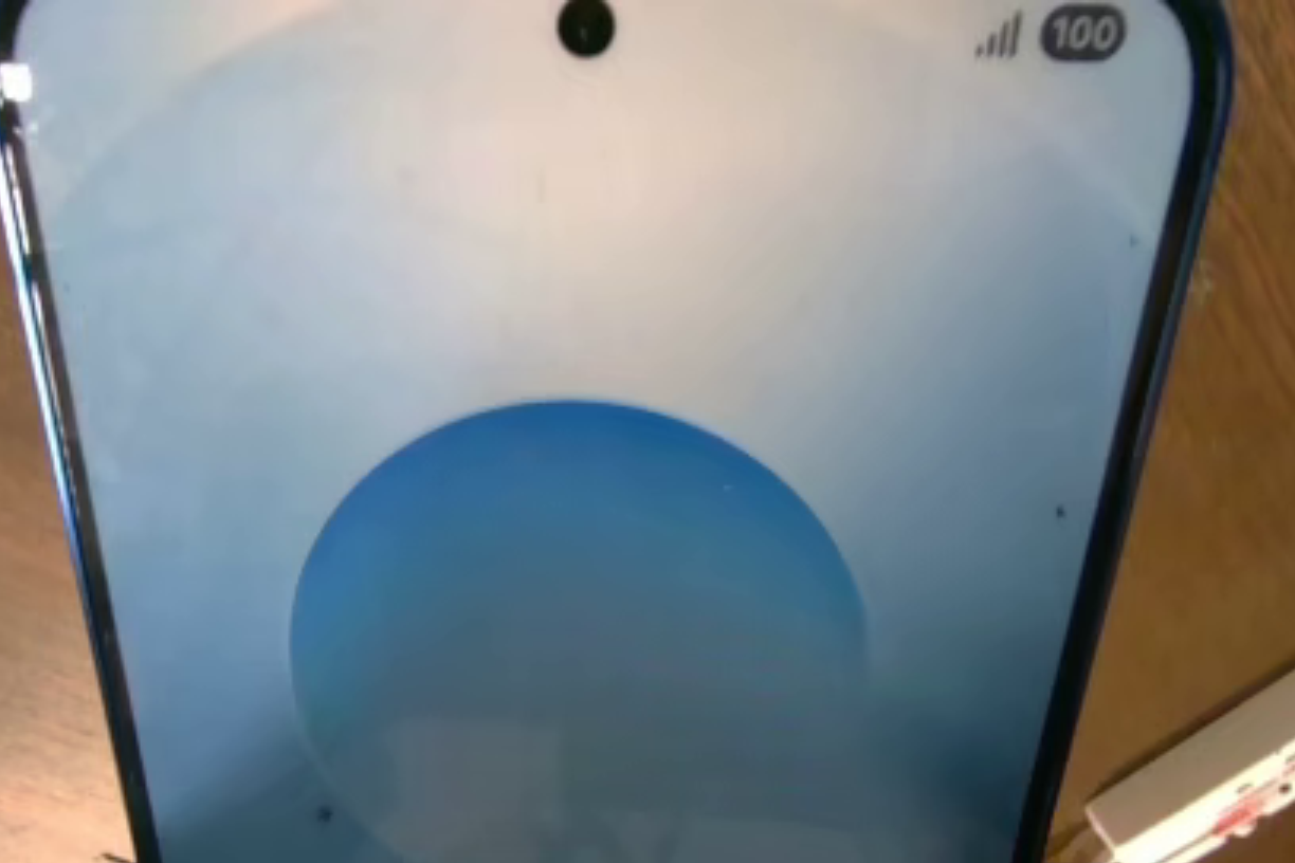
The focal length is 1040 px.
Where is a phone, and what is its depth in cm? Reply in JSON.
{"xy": [601, 322], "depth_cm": 6.7}
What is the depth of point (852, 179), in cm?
6.3
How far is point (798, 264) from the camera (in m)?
0.065
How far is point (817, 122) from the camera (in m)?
0.062
